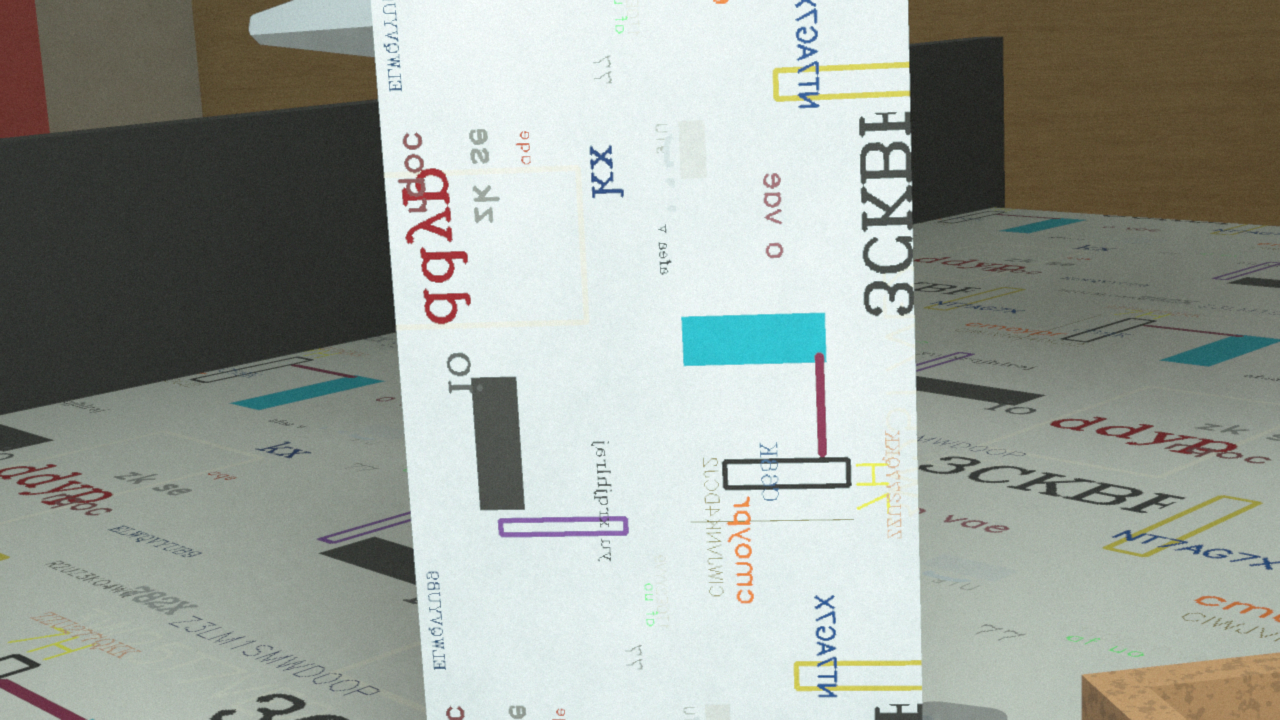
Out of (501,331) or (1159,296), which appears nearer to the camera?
(501,331)

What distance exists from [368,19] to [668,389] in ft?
0.764

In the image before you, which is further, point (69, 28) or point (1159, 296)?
point (69, 28)

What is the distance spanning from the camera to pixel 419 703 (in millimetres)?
425

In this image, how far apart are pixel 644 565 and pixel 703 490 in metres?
0.014

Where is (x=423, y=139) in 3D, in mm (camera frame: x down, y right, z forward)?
(-31, -30, 261)

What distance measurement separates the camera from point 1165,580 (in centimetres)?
48.2

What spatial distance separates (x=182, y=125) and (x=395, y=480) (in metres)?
0.244

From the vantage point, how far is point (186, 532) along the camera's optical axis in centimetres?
56.9

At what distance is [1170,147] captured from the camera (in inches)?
142.18

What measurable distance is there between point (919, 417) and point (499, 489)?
1.349 ft

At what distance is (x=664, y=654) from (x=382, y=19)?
0.324 ft

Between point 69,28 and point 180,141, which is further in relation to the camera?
point 69,28

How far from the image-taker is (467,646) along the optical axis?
276mm

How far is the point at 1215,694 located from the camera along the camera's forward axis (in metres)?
0.222

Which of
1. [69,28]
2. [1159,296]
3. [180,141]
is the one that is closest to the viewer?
[180,141]

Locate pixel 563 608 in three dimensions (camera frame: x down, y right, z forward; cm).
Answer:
(3.6, -1.1, 27.3)

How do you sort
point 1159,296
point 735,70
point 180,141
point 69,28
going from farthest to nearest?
1. point 69,28
2. point 1159,296
3. point 180,141
4. point 735,70

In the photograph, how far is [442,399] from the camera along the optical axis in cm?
26.8

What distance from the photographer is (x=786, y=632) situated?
0.885 ft

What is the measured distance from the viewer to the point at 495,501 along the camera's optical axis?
27.1 centimetres

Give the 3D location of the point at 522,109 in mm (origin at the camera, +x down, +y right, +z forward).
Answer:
(-34, -16, 258)
